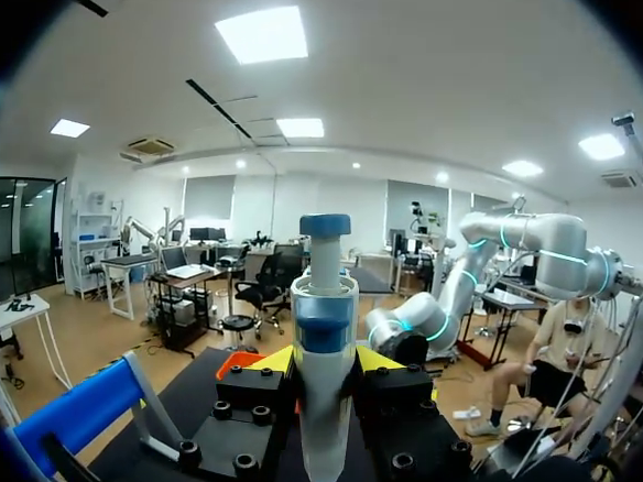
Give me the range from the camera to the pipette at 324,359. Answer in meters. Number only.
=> 0.08
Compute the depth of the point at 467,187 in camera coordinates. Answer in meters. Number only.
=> 4.65
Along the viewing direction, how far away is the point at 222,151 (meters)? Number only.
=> 3.75
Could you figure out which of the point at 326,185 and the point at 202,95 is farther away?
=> point at 326,185
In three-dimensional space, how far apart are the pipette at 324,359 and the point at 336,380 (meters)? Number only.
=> 0.01
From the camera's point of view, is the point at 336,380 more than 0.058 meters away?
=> yes
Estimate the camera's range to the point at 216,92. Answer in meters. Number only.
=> 1.92
